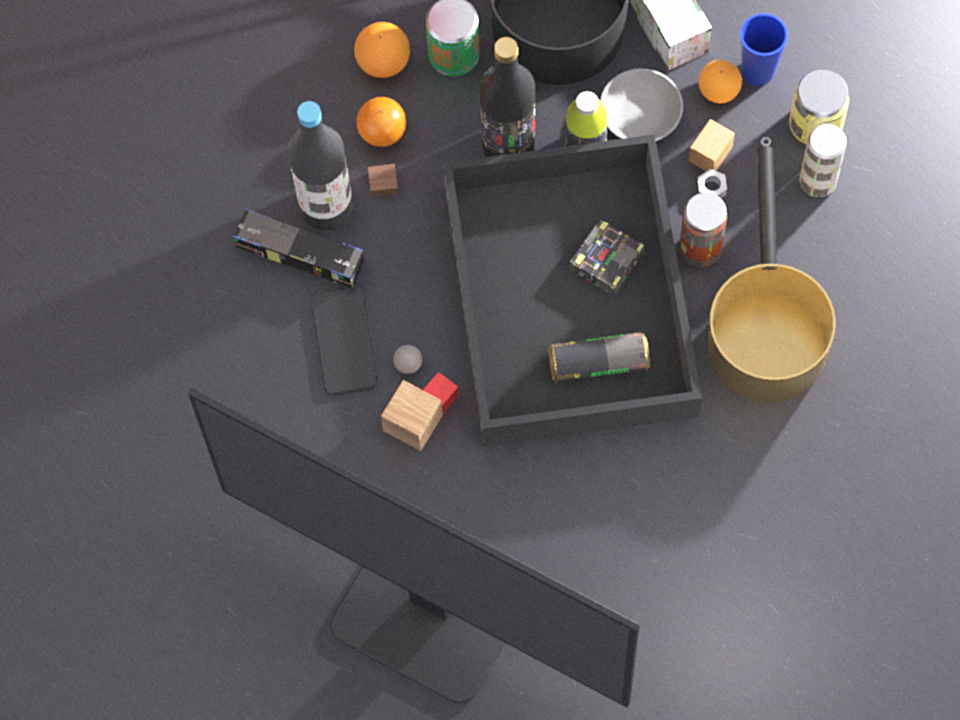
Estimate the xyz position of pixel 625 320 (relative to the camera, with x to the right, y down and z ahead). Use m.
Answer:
(0.203, -0.055, 3.752)

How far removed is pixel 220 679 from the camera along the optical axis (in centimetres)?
358.2

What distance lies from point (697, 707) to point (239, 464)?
69.7 cm

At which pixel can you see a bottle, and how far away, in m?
(586,120), 3.738 m

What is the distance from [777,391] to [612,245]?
0.32m

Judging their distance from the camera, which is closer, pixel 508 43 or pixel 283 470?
pixel 283 470

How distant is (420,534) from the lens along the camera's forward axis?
10.581 feet

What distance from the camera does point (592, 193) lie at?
382.3 cm

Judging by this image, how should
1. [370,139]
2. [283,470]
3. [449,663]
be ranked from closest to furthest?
[283,470]
[449,663]
[370,139]

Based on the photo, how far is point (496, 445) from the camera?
369.2cm

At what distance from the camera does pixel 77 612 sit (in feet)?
11.88

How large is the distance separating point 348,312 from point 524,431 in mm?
312

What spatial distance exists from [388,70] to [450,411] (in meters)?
0.52

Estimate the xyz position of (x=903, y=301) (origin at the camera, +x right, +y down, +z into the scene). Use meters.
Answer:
(0.593, -0.082, 3.756)

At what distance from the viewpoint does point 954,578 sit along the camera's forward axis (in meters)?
3.61

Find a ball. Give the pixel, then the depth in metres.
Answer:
(407,359), 3.700 metres

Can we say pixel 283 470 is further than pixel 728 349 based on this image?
No

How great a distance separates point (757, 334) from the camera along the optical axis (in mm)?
3738

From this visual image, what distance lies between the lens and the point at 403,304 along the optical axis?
12.372ft
